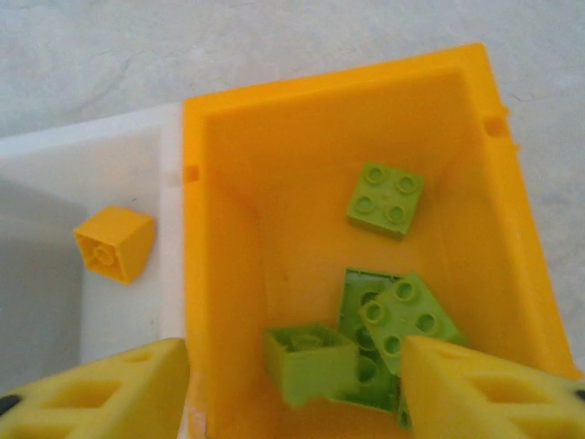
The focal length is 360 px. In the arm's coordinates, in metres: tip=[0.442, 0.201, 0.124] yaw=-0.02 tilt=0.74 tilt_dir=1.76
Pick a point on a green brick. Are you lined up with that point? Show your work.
Green brick: pixel (306, 361)
Where the gripper would land if lowered straight down: (317, 342)
Gap right in the image: about -0.004 m
Gap up in the image: about -0.007 m
Image right, in the arm's axes = (cos(yaw), sin(yaw)) = (cos(-0.02), sin(-0.02)) = (1.000, -0.020)
Image up, in the arm's axes = (-sin(yaw), cos(yaw)) = (0.020, 1.000)
Move = gap right * image right + gap up * image up = -0.004 * (1.000, -0.020) + (-0.007) * (0.020, 1.000) = (-0.004, -0.007) m
Goal = tip + move = (0.442, 0.201) + (-0.004, -0.007) = (0.438, 0.194) m
Distance to move = sqrt((-0.004)^2 + (-0.007)^2) = 0.008 m
Lined up (within 0.02 m)? 0.008 < 0.02, so yes
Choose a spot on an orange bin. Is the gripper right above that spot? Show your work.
Orange bin: pixel (219, 274)
Where the gripper would land if lowered straight down: (317, 342)
Gap right in the image: about -0.037 m
Gap up in the image: about 0.026 m
Image right, in the arm's axes = (cos(yaw), sin(yaw)) = (cos(-0.02), sin(-0.02)) = (1.000, -0.020)
Image up, in the arm's axes = (-sin(yaw), cos(yaw)) = (0.020, 1.000)
Move = gap right * image right + gap up * image up = -0.037 * (1.000, -0.020) + 0.026 * (0.020, 1.000) = (-0.036, 0.027) m
Goal = tip + move = (0.442, 0.201) + (-0.036, 0.027) = (0.406, 0.228) m
Distance to move = sqrt((-0.036)^2 + 0.027^2) = 0.045 m
Lined up (within 0.02 m)? 0.045 >= 0.02, so no
